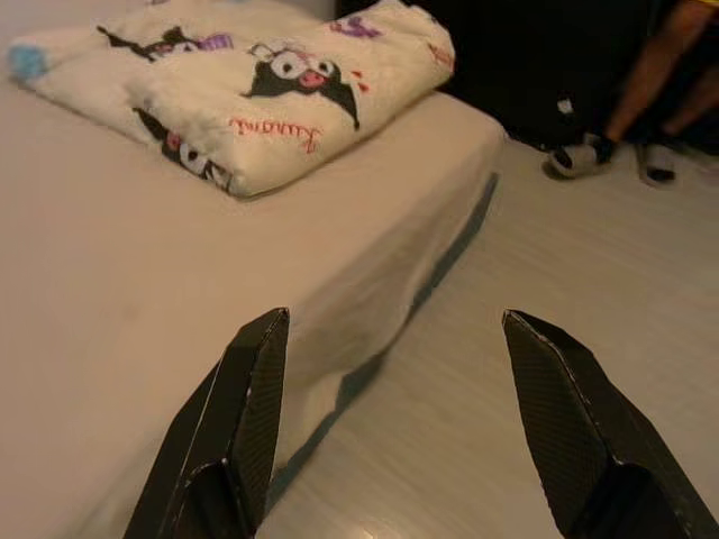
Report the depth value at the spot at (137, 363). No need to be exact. 47 cm
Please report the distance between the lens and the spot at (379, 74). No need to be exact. 86 cm
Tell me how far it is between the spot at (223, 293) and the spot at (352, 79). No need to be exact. 48 cm
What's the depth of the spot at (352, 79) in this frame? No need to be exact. 83 cm
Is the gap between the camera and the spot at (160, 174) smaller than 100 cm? Yes
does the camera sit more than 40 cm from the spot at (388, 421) Yes
